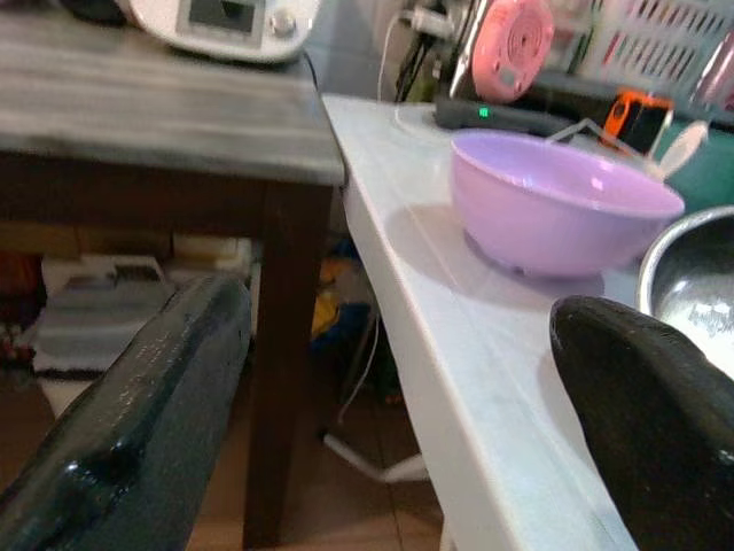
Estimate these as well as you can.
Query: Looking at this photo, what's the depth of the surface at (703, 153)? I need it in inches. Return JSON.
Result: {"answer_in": 11.8}
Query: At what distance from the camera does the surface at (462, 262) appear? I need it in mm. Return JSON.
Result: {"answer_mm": 297}
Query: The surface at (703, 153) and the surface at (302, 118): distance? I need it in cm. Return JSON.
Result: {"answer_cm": 37.3}
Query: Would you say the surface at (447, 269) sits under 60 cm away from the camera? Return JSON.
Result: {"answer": true}
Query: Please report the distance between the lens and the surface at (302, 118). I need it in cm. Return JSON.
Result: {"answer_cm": 51.4}
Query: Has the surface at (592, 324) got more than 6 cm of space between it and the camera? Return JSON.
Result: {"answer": true}
